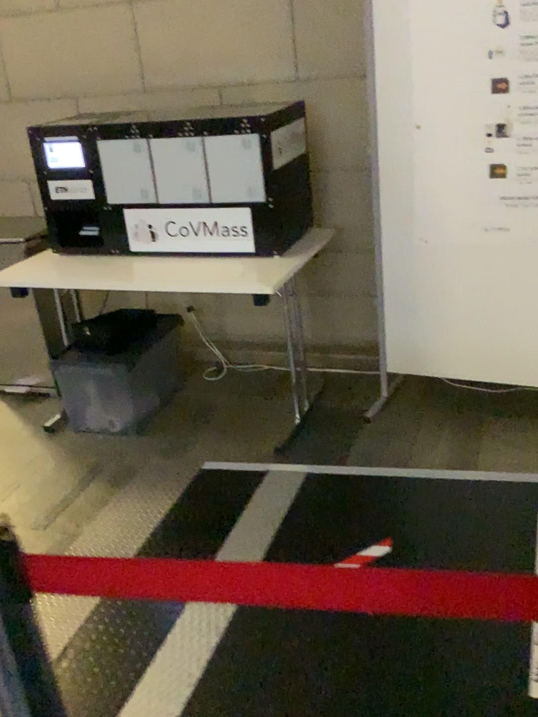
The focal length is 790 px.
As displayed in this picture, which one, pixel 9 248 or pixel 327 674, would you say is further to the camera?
pixel 9 248

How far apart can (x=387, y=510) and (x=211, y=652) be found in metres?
0.75

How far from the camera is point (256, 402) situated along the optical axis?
3483 mm

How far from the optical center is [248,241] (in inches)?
118

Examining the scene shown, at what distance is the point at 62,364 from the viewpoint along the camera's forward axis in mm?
3325

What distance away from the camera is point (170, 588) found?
2.61 ft

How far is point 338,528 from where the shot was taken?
2.41m

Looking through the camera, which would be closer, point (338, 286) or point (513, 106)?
point (513, 106)

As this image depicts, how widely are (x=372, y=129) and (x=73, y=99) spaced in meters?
1.65

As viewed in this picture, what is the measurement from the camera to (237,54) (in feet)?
11.8

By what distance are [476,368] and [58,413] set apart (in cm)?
180

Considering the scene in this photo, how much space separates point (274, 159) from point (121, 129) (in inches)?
23.4

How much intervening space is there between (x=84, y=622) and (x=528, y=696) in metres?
1.20

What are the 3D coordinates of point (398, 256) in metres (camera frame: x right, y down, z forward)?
(0.51, -0.40, 3.10)

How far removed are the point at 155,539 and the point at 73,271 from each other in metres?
1.17

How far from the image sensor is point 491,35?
2627mm

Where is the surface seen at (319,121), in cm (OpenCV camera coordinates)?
(23, -108, 359)

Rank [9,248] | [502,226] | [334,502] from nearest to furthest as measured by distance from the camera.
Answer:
[334,502] < [502,226] < [9,248]

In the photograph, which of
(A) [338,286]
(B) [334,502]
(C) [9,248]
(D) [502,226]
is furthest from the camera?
(C) [9,248]

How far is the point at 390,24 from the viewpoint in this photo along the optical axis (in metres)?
2.74

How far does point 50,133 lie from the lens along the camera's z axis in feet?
10.2

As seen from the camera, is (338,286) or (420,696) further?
(338,286)

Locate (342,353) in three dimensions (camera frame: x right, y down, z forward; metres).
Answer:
(0.35, -0.03, 3.79)
